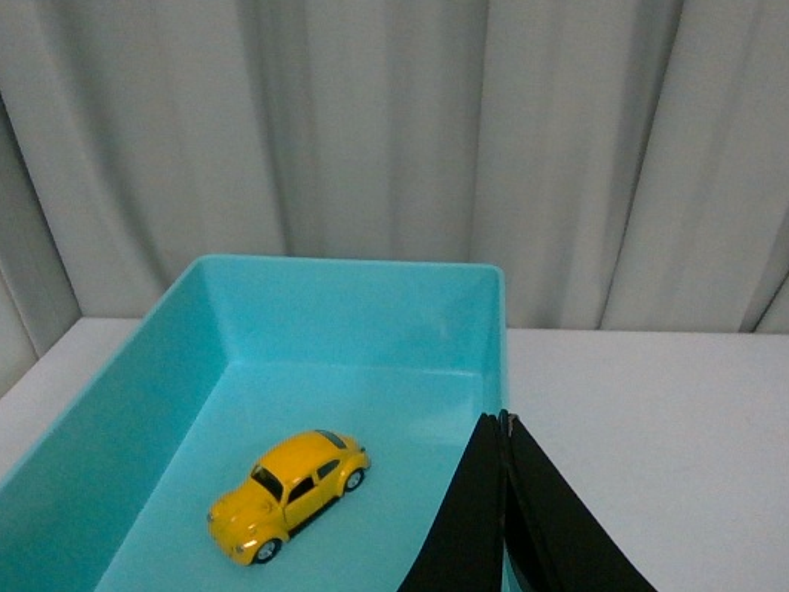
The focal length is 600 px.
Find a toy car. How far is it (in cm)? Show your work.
Position in the image: (317, 466)
Endpoints: (220, 547), (350, 437)
Apparent size = √((350 - 220)² + (547 - 437)²) = 170 px
Physical size ≈ 10.0 cm
Distance from the camera = focal length × physical size / apparent size = 600 × 10.0 / 170 = 35.3 cm
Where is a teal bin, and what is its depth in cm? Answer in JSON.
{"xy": [260, 350], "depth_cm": 50.1}
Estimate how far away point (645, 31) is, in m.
0.42
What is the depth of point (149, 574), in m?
0.34
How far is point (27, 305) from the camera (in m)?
0.50
